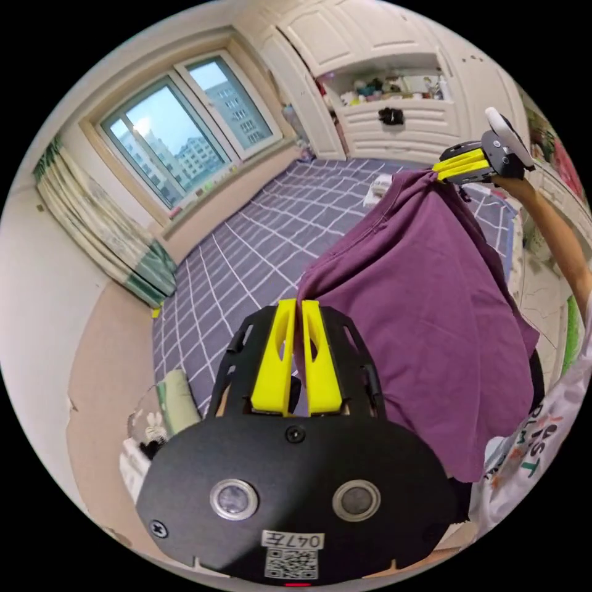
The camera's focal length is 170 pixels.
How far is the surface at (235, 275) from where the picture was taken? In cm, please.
104.4
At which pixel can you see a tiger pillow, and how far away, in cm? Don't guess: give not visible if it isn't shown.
not visible
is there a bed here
yes
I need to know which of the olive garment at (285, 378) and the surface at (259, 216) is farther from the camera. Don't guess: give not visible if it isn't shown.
not visible
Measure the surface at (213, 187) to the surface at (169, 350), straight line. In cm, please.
148.8
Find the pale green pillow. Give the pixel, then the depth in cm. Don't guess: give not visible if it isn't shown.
(176, 394), 59.5 centimeters
